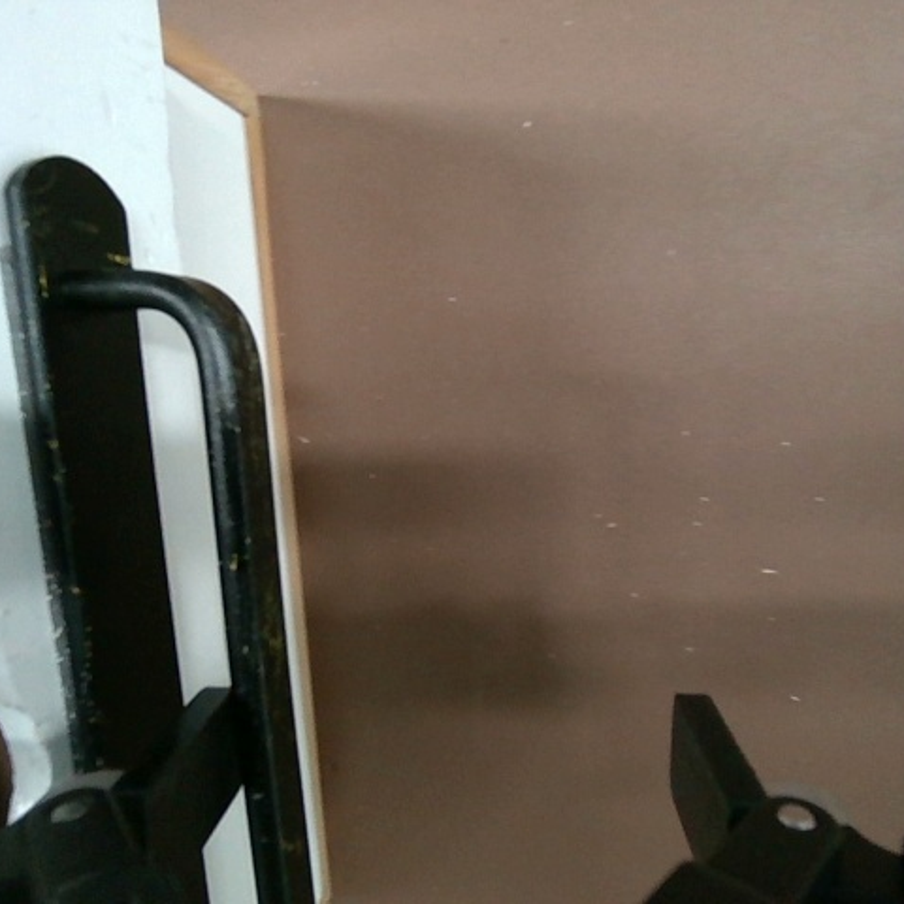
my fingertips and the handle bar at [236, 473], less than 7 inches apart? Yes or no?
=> yes
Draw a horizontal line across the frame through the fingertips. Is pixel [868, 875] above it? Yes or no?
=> no
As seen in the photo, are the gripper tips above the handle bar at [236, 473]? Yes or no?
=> no
